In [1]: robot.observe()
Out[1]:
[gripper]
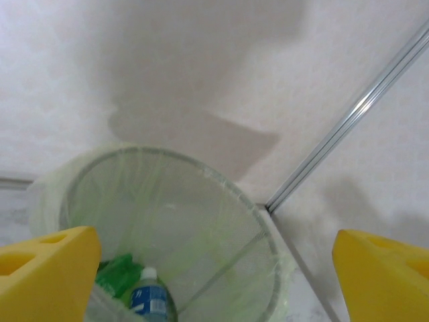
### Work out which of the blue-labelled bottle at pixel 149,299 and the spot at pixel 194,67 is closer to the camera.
The blue-labelled bottle at pixel 149,299, by the look of it.

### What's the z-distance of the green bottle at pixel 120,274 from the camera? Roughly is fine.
Estimated at 46 cm.

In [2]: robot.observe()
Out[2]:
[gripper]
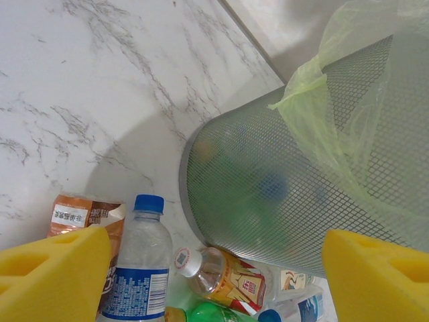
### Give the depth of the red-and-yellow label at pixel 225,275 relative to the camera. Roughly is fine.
About 30 cm.

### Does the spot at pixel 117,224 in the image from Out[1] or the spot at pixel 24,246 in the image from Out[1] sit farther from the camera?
The spot at pixel 117,224 in the image from Out[1] is the more distant one.

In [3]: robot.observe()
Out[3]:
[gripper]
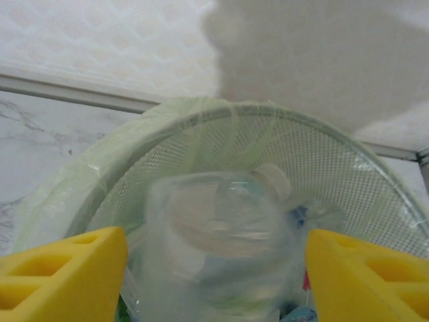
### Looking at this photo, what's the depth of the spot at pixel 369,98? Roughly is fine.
The camera is 49 cm from the spot at pixel 369,98.

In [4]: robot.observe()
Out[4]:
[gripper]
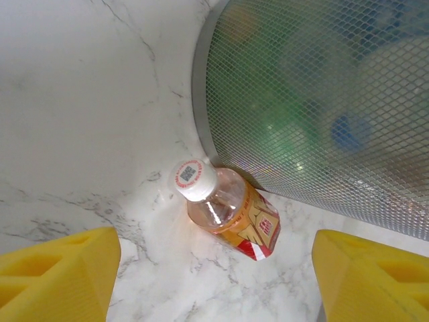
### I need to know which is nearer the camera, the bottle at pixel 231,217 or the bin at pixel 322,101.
The bin.

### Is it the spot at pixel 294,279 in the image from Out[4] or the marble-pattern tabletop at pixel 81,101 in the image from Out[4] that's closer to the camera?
Closer: the marble-pattern tabletop at pixel 81,101 in the image from Out[4]

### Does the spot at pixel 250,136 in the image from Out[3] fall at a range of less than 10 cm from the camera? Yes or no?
No

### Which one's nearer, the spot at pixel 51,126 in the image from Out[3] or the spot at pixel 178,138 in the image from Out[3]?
It's the spot at pixel 178,138 in the image from Out[3].

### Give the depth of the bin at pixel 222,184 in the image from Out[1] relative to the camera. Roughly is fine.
Somewhere near 41 cm.

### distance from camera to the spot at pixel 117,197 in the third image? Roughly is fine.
I'd say 15 cm.

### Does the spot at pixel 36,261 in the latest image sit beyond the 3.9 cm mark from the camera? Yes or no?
Yes

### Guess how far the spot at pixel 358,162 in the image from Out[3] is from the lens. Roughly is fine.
Roughly 21 cm.

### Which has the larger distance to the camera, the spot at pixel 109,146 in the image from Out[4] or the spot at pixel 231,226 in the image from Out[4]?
The spot at pixel 231,226 in the image from Out[4] is deeper.

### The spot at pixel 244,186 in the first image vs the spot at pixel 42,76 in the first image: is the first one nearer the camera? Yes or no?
No

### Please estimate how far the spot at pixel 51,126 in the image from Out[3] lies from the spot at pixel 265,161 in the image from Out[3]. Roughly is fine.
It's about 37 cm.

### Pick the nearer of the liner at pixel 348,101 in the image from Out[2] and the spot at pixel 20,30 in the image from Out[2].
Pretty sure it's the liner at pixel 348,101 in the image from Out[2].

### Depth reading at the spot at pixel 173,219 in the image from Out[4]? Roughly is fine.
I'd estimate 24 cm.

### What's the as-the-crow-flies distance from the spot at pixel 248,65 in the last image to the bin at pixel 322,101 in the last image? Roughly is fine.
My estimate is 6 cm.

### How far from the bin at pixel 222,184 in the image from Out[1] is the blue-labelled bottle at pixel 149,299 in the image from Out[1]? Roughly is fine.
Roughly 23 cm in a straight line.

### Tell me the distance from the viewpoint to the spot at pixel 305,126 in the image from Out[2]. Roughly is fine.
That's 20 cm.

